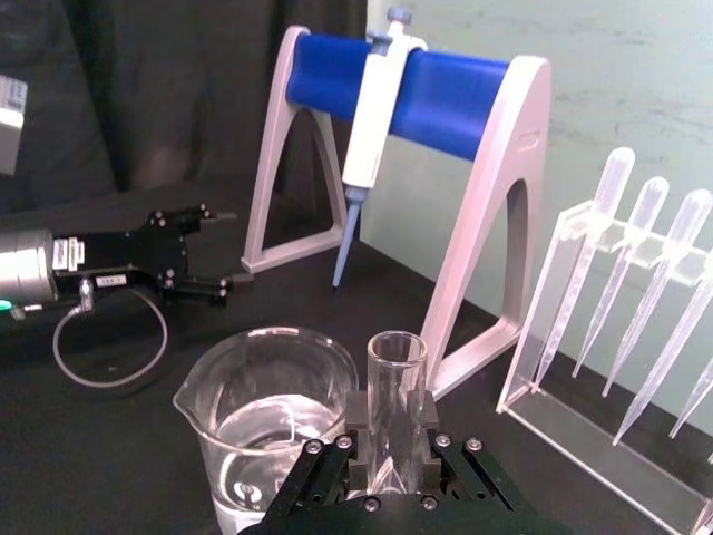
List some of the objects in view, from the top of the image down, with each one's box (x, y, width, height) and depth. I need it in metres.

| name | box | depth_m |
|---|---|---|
| white and blue pipette | [332, 8, 95, 280] | 0.333 |
| plastic transfer pipette | [533, 147, 102, 243] | 0.264 |
| plastic transfer pipette | [573, 177, 97, 200] | 0.256 |
| plastic transfer pipette | [603, 189, 110, 208] | 0.244 |
| white and blue pipette | [613, 189, 100, 256] | 0.242 |
| clear acrylic rack | [497, 201, 216, 334] | 0.315 |
| clear glass beaker | [174, 328, 184, 206] | 0.289 |
| clear glass beaker | [368, 331, 59, 163] | 0.123 |

